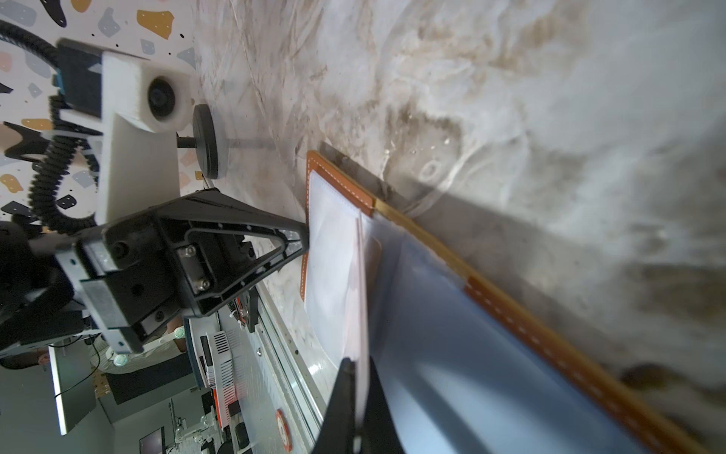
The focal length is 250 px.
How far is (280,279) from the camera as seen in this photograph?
23.3 centimetres

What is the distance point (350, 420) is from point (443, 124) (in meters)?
0.08

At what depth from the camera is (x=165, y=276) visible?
0.15 m

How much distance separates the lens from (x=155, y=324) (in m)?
0.15

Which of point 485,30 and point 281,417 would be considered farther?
point 281,417

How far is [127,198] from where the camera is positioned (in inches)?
5.64

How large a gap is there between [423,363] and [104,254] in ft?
0.47

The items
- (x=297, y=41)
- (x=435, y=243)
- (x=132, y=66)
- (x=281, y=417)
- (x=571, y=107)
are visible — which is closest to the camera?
(x=571, y=107)

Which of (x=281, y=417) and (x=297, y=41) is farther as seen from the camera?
(x=281, y=417)

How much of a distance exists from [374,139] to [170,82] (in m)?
0.12

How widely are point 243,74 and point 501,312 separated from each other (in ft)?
0.88

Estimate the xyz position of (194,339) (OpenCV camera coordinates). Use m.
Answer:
(-0.415, 0.274, 0.649)

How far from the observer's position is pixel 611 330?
54mm

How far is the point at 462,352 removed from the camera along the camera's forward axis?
7.2 centimetres

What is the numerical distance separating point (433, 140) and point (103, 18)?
24.74 inches

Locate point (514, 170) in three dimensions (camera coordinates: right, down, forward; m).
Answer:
(0.040, -0.013, 0.064)

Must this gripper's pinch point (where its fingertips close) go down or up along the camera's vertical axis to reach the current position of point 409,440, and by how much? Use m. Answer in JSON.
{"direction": "down", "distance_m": 0.025}

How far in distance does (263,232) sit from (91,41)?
556 mm

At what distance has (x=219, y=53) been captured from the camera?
29.7cm

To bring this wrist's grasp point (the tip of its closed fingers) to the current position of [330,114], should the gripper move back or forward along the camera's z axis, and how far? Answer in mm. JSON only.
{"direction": "forward", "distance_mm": 33}

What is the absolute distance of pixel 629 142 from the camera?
0.157 feet

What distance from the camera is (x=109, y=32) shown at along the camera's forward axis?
0.43 m

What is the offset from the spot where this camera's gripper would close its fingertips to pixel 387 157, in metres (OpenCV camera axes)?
(0.013, -0.075, 0.005)

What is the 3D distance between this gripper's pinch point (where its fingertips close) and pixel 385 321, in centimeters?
2.0

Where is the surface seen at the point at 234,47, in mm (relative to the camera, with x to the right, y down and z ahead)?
(-118, -159, 244)

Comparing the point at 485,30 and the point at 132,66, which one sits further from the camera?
the point at 132,66

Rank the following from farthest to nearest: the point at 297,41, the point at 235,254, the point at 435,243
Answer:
the point at 235,254 > the point at 297,41 > the point at 435,243
